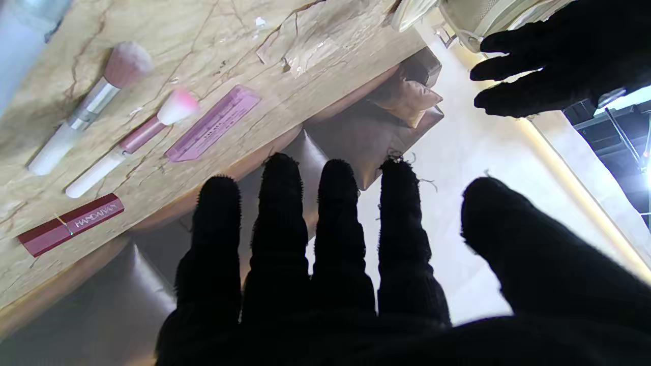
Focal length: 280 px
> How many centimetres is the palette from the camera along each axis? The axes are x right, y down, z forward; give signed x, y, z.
(-12.0, -6.2, 29.8)
